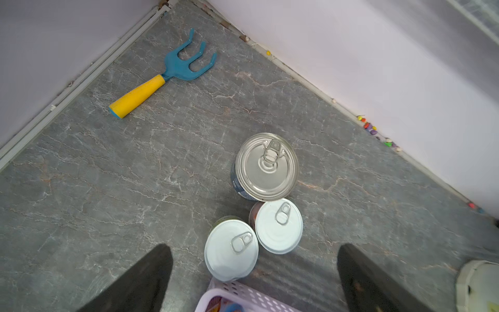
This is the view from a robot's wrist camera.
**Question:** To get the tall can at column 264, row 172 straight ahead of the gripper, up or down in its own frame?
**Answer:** down

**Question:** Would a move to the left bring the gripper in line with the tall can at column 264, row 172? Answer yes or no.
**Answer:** no

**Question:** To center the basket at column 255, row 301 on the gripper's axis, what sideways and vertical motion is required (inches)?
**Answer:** right by 0.2 and down by 7.0

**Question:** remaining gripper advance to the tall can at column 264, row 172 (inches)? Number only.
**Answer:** 5.2

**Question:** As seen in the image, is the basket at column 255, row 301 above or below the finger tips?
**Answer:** below

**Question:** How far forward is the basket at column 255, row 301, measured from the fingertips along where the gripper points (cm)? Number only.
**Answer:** 6.1

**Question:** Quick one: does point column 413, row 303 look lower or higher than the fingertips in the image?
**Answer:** lower

